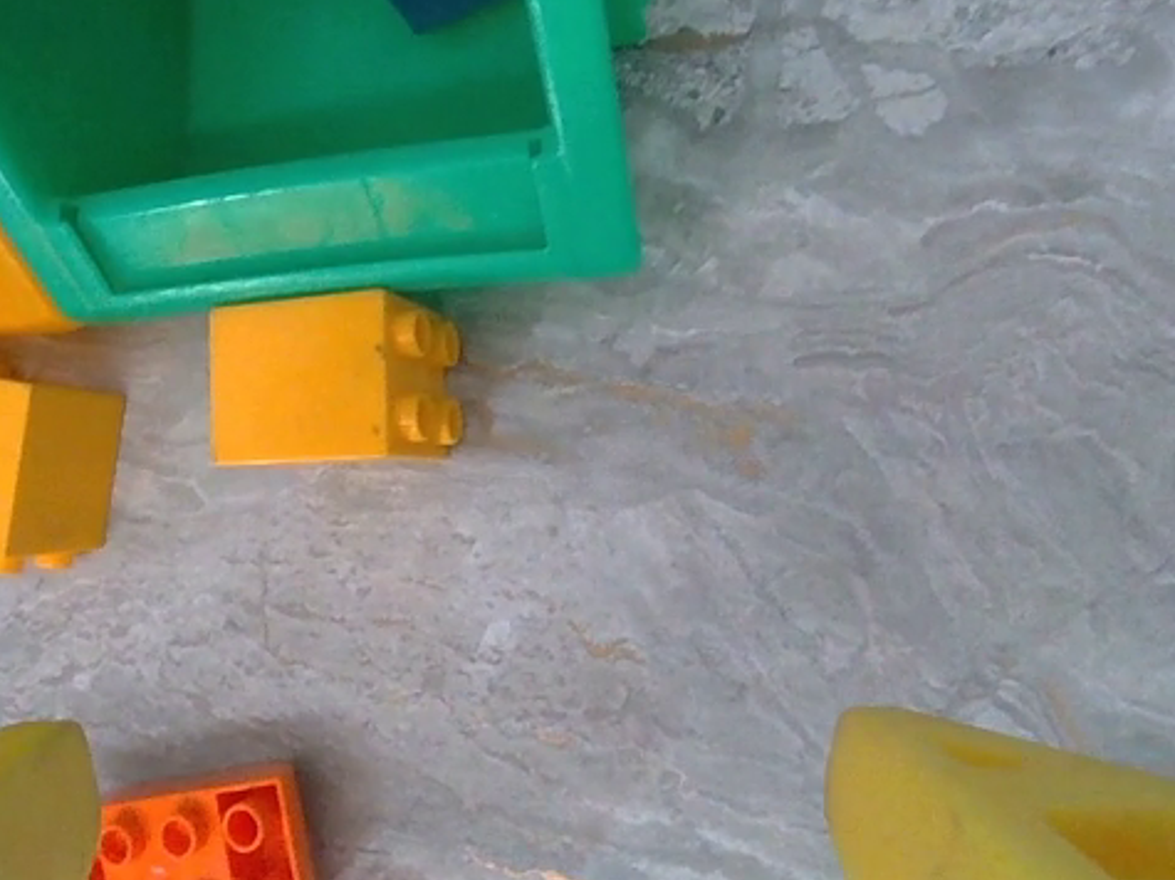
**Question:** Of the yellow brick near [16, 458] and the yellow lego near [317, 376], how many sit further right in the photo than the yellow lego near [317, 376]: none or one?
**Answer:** none

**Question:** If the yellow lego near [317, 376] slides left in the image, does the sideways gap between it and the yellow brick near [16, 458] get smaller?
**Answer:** yes

